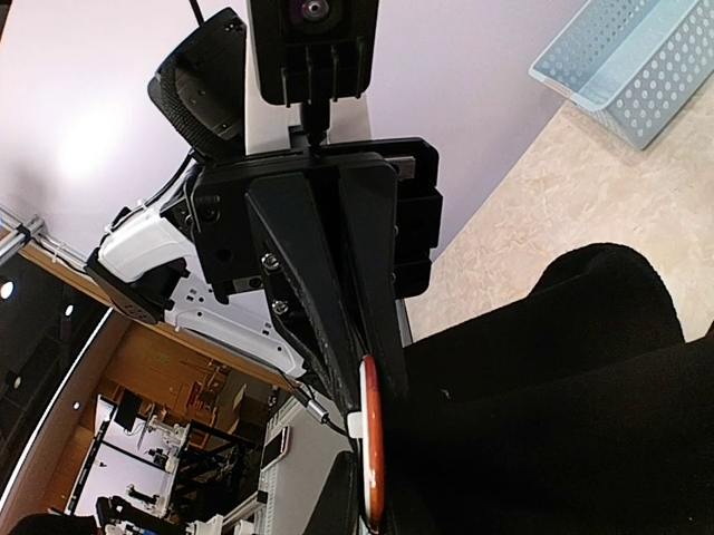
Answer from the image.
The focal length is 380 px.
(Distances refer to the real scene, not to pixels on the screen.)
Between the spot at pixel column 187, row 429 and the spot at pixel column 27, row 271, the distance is 93 inches.
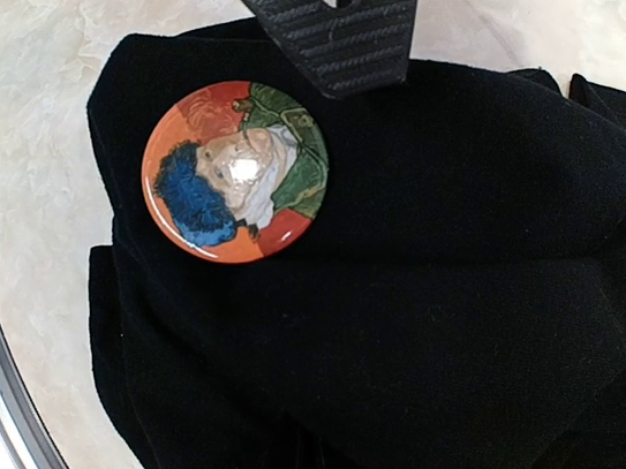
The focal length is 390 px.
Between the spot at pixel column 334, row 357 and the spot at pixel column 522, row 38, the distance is 7 inches.
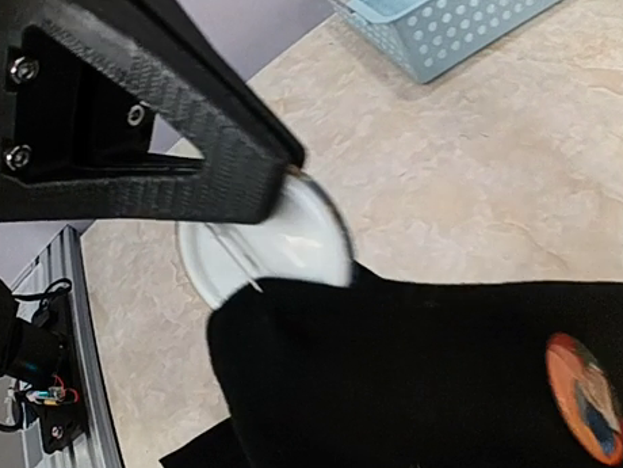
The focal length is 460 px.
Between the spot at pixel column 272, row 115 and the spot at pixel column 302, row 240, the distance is 1 inch.
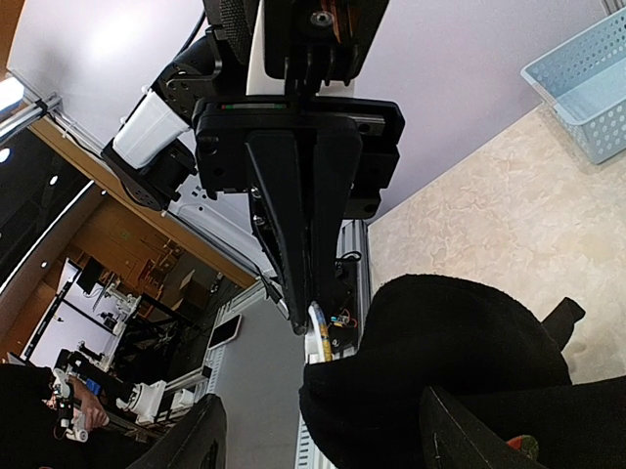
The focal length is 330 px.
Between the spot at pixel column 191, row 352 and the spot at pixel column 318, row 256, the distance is 134 inches.
